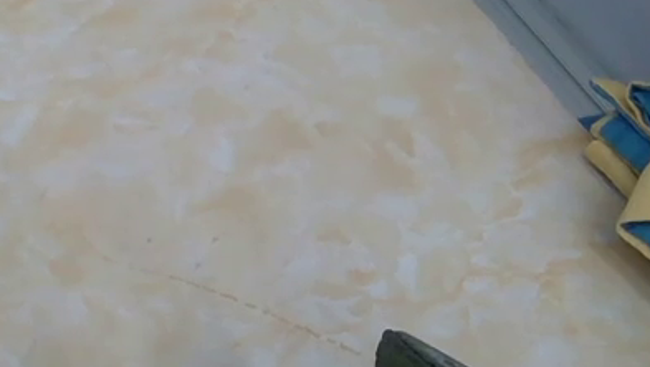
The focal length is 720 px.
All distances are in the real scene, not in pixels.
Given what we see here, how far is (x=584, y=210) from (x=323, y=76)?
114mm

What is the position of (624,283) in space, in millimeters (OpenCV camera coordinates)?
(102, 36, 269)

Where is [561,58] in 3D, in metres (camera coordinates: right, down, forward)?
(0.100, -0.053, 0.344)

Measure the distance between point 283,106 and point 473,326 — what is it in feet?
0.382

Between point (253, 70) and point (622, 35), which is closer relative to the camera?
point (253, 70)

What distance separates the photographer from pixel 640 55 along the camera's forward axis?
0.369 metres

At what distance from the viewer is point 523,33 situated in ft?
1.157

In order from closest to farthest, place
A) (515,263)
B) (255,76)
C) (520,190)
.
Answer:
(515,263) < (520,190) < (255,76)

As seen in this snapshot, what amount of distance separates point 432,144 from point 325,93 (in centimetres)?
4.9

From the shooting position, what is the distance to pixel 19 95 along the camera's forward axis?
0.937ft

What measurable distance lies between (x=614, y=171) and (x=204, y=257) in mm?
157

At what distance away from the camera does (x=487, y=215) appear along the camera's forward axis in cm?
28.0

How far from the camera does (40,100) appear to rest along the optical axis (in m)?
0.286

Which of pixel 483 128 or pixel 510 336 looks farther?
pixel 483 128

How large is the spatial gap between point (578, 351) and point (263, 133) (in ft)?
0.449

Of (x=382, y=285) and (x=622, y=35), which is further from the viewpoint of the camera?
(x=622, y=35)

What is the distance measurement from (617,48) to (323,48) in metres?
0.144

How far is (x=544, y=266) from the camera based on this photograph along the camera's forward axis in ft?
0.881

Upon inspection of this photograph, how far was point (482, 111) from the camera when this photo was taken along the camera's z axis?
1.033 feet

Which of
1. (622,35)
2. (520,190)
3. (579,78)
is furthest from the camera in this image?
(622,35)

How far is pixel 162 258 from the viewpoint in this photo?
0.247 meters

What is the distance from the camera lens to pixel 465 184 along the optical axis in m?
0.288

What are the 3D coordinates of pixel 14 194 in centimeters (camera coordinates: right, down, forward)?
(-11.7, 0.3, 25.4)
